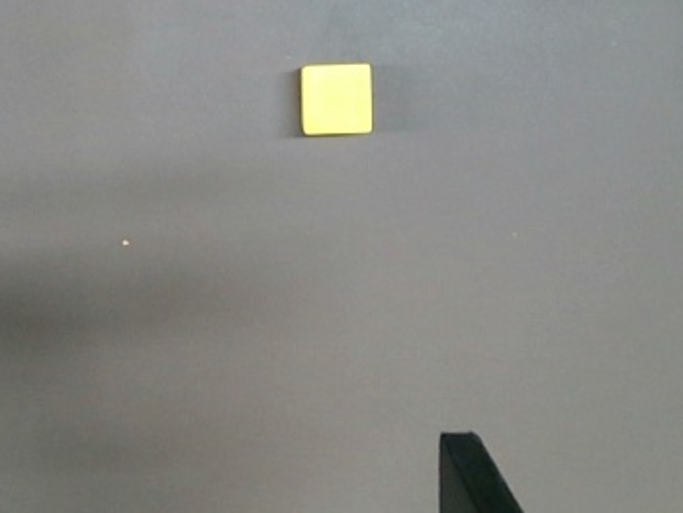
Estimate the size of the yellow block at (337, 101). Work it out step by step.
Actual size ≈ 5.0 cm
Opposite edges: (337, 65), (337, 134)
Size in pixels = 134 − 65 = 69 px
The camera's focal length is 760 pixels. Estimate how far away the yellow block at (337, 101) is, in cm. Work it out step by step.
Distance = focal length × actual size ÷ size in pixels = 760 × 5.0 ÷ 69 = 55.1 cm
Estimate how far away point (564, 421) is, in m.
0.622
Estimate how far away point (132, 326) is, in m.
0.619
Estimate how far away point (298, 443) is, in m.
0.630
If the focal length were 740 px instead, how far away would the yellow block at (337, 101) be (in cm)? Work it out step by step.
Distance = focal length × actual size ÷ size in pixels = 740 × 5.0 ÷ 69 = 53.6 cm
